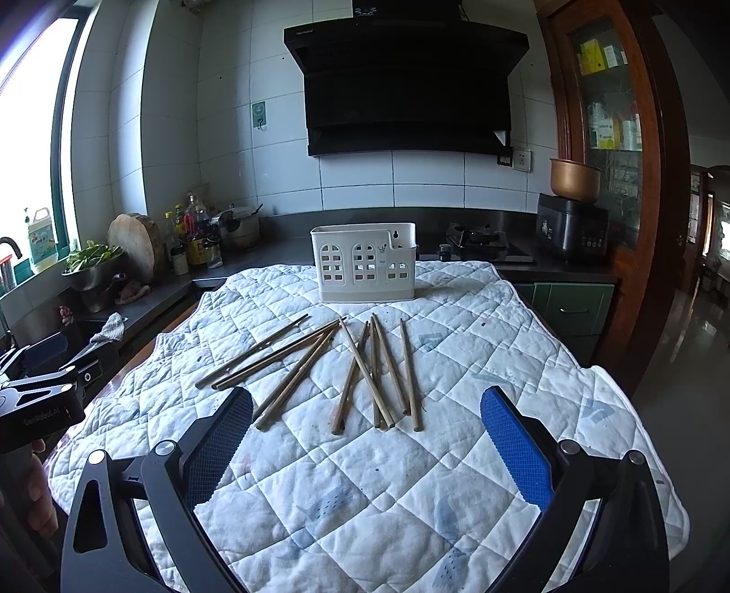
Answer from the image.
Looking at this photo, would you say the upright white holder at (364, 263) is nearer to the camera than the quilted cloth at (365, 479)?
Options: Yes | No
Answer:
No
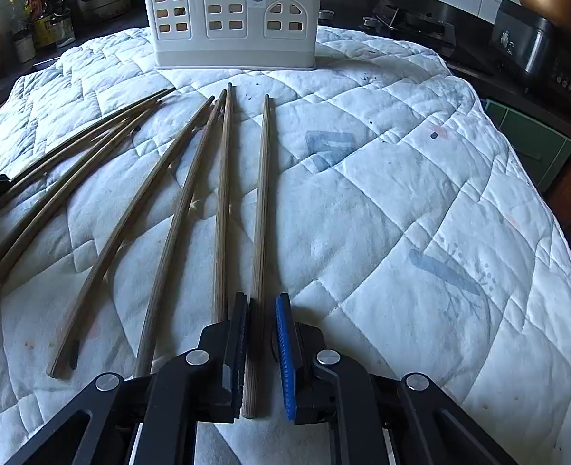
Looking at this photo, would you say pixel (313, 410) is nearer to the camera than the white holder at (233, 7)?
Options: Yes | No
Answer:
Yes
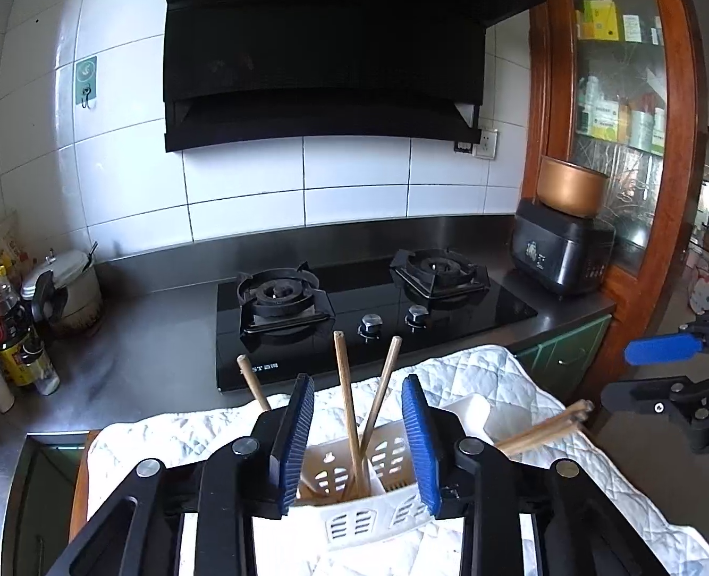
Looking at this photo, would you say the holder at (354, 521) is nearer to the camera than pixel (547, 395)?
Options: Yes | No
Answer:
Yes
